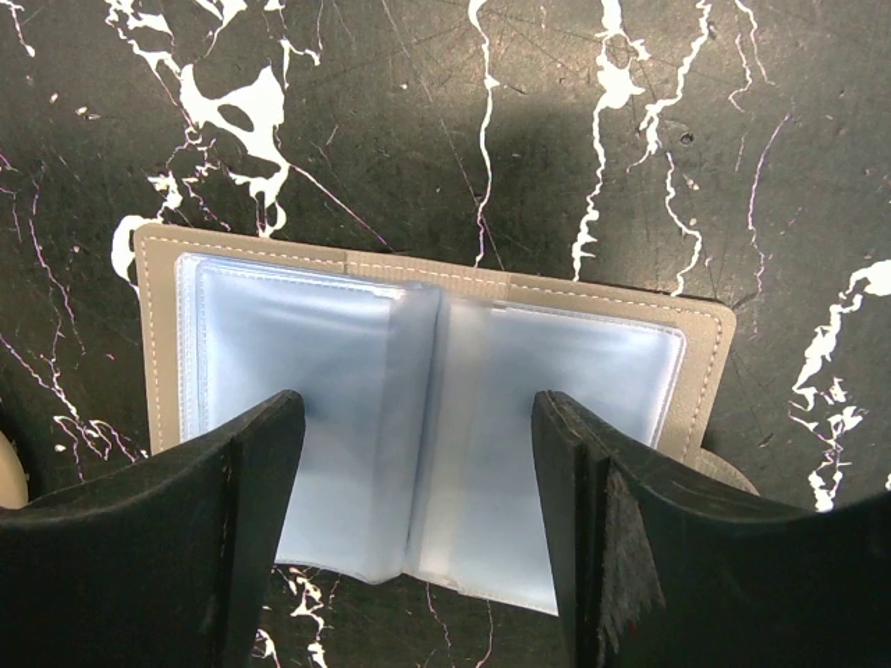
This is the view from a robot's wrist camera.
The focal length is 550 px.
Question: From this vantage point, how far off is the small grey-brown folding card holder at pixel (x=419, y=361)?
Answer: approximately 15.4 cm

